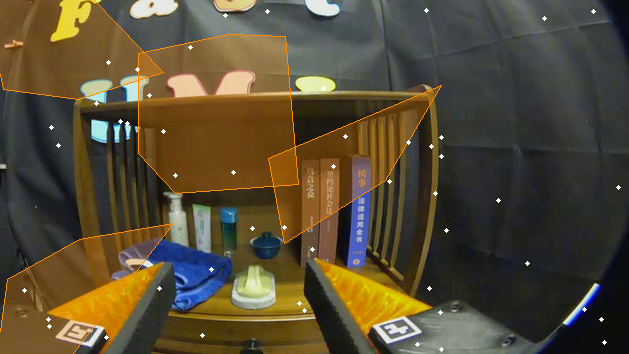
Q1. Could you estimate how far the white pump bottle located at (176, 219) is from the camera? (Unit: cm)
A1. 58.6 cm

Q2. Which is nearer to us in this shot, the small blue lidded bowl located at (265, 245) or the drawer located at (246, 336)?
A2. The drawer

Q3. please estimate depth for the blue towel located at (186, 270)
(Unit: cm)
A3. 42.1 cm

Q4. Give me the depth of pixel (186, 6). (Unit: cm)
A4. 95.9 cm

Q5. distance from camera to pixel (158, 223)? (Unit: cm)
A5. 63.3 cm

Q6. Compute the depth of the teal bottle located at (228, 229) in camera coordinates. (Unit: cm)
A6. 61.8 cm

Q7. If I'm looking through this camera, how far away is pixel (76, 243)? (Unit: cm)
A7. 89.2 cm

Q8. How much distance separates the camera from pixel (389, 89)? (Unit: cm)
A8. 120.8 cm

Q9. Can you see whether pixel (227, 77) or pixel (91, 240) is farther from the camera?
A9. Pixel (227, 77)

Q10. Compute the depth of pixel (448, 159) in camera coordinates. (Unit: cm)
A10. 93.6 cm

